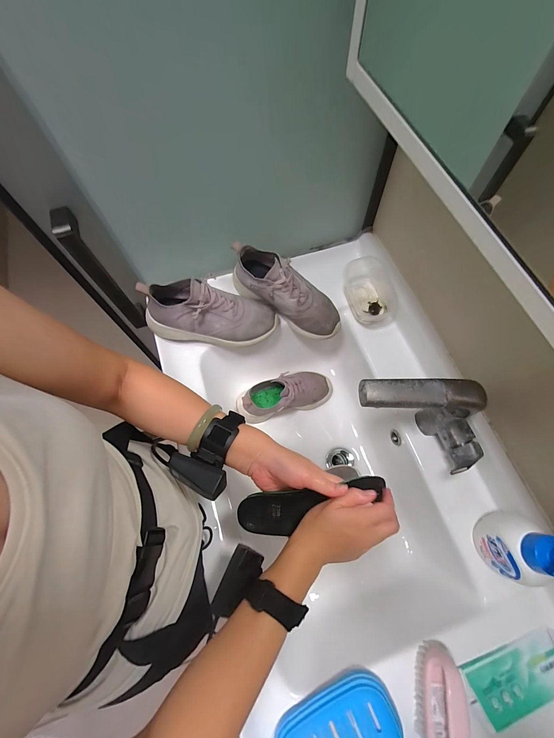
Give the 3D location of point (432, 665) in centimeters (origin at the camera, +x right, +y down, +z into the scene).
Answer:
(19.4, 36.8, 32.1)

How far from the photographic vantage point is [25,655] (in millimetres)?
162

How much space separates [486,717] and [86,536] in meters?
0.496

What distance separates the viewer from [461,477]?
17.86 inches

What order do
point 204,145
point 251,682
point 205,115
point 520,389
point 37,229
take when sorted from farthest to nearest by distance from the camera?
point 37,229 > point 520,389 > point 204,145 > point 205,115 > point 251,682

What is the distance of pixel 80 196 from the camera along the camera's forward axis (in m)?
0.459

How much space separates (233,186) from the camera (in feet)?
1.470

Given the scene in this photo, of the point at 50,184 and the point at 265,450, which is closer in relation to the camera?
the point at 265,450

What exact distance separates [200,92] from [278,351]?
1.400 feet

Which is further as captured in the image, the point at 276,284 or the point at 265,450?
the point at 276,284

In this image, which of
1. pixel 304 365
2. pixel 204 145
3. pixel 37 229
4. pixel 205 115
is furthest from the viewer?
pixel 304 365

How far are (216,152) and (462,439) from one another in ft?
1.640

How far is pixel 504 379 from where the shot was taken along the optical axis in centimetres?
44.5

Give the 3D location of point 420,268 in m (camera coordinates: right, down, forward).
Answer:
(0.280, -0.189, 0.560)

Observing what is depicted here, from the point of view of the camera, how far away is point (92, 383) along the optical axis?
313 mm

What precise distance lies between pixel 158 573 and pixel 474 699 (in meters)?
0.416

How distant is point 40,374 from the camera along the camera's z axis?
25.9 cm

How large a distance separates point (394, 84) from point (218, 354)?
0.473 meters

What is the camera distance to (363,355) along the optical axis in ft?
2.072

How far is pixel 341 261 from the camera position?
0.634 metres

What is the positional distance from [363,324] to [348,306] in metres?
0.047

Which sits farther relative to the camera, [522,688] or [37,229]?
[37,229]

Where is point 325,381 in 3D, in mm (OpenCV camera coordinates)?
(113, 31, 641)
